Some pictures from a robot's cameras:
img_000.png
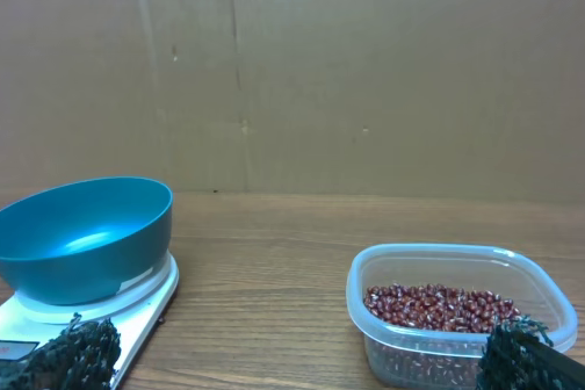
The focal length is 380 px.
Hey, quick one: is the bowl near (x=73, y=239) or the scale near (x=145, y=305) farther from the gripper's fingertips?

the bowl

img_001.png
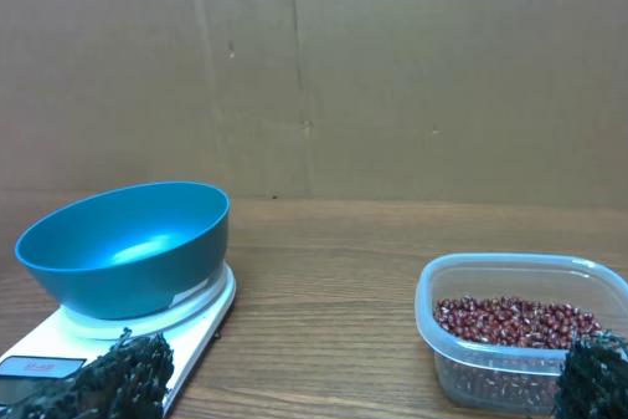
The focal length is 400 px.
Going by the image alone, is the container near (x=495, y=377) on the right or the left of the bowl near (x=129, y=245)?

right

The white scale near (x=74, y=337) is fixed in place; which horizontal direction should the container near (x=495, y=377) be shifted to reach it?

left

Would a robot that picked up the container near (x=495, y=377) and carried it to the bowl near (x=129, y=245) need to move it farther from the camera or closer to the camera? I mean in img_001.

farther

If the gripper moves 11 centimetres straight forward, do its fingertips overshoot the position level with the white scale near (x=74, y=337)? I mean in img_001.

no

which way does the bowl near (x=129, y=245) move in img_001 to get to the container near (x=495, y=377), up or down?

down

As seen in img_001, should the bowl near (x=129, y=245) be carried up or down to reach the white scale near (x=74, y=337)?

down

